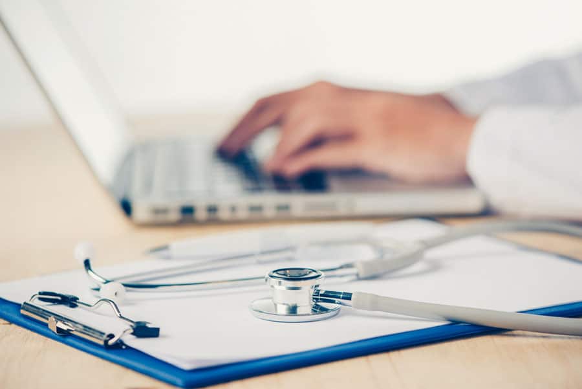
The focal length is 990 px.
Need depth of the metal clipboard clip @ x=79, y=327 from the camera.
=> About 54.4 cm.
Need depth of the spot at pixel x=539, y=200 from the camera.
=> About 83.0 cm.
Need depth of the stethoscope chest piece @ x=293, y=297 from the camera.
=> About 56.1 cm.
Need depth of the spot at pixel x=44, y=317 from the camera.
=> About 56.2 cm.
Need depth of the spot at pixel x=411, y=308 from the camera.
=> About 54.8 cm.
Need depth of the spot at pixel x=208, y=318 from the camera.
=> About 56.4 cm.
